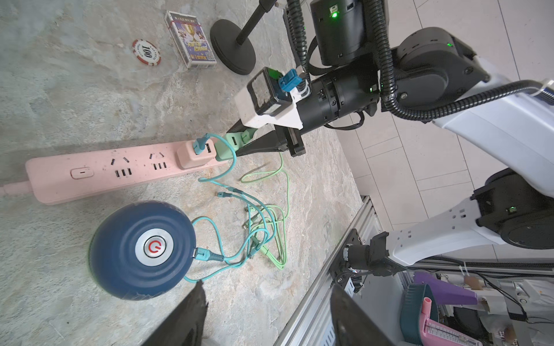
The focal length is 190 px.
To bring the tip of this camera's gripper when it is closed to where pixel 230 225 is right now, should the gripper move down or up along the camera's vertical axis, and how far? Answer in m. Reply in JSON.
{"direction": "down", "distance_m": 0.023}

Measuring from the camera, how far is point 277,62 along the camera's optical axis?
55.9cm

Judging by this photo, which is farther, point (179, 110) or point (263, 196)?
point (263, 196)

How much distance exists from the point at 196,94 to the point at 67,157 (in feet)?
0.698

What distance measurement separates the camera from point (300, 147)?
28.1 cm

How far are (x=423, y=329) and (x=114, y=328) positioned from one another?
88.1 cm

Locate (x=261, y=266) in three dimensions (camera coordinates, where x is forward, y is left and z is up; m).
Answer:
(0.371, 0.013, -0.153)

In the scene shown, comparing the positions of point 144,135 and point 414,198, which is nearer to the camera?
point 144,135

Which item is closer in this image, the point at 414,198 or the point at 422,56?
the point at 422,56

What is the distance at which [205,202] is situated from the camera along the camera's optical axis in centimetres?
32.3

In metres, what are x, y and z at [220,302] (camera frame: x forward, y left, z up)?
(0.304, 0.076, -0.178)

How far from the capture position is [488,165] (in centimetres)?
57.1

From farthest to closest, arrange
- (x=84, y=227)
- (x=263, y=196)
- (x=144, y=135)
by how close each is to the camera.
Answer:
(x=263, y=196) → (x=144, y=135) → (x=84, y=227)

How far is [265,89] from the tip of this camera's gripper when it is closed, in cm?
16.2

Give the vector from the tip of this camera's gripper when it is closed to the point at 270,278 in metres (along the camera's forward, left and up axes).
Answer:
(0.283, -0.003, -0.126)

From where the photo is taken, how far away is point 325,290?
47.3cm

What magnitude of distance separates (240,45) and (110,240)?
44.5 centimetres

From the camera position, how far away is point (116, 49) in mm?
283

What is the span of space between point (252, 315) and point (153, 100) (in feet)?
1.220

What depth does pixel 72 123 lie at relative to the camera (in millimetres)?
233

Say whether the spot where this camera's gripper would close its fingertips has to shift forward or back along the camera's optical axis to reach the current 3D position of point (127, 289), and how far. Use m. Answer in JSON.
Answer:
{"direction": "forward", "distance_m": 0.056}

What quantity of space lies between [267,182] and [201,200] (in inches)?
6.07

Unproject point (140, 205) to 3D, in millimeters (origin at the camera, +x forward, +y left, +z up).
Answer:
(169, 112, -20)

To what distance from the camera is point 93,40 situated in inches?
10.47

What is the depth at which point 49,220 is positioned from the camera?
0.671 ft

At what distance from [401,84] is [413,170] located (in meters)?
0.593

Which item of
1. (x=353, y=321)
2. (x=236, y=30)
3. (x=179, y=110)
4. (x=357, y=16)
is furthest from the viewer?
(x=236, y=30)
